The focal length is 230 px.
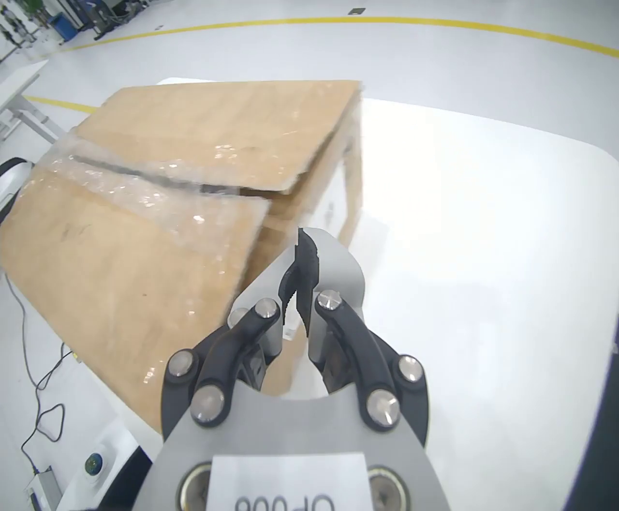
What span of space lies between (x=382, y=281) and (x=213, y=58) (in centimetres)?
254.5

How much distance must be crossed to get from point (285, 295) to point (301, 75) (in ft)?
6.11

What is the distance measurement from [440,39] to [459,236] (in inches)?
73.06

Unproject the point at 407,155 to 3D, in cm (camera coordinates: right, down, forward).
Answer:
(15.6, -13.1, 31.6)

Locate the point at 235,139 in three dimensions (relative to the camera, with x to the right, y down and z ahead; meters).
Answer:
(-0.043, -0.076, 0.161)

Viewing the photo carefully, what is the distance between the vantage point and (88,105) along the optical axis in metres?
2.25

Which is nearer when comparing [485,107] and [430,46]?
[485,107]

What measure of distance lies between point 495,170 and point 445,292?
6.96 inches

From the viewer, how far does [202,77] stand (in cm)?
186.2

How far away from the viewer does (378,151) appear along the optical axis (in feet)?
1.09

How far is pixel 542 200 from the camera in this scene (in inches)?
9.54

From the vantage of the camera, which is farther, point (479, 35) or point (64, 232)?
point (479, 35)

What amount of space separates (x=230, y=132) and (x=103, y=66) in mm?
4106

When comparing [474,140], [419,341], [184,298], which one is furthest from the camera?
[474,140]

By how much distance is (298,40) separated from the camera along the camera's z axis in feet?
5.68

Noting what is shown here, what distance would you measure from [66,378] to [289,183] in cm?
152.8

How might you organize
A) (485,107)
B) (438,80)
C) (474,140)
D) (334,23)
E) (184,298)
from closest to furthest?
(184,298) < (474,140) < (485,107) < (438,80) < (334,23)

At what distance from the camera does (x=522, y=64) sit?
110.4cm

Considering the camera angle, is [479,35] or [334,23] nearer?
[479,35]

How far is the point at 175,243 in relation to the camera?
0.14 meters

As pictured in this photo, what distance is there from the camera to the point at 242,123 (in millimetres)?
169

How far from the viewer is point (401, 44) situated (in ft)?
4.60

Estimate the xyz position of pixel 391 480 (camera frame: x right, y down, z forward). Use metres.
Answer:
(0.021, 0.050, 0.047)
